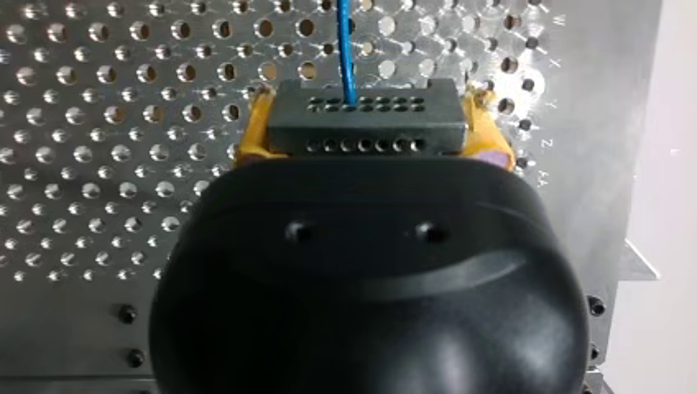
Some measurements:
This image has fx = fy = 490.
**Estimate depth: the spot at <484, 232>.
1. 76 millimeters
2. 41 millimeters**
1

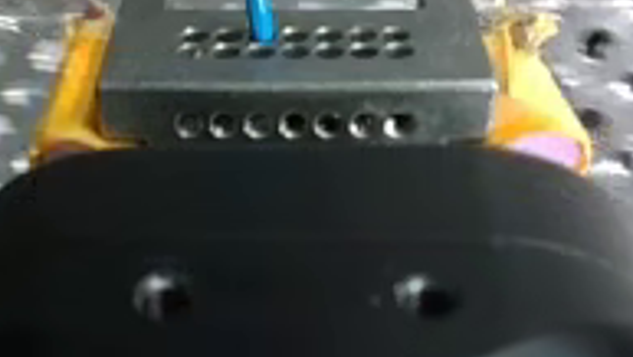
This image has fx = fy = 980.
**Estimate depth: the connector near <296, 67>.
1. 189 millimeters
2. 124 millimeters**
2

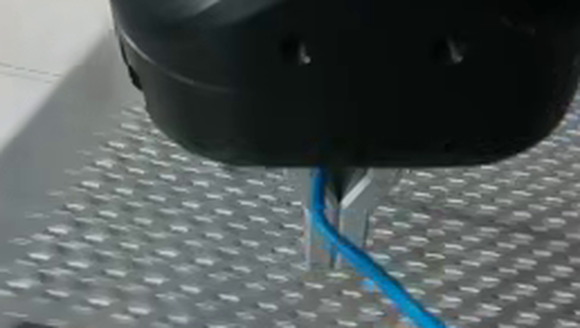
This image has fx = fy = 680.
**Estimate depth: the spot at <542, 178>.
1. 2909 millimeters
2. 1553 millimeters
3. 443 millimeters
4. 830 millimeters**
3

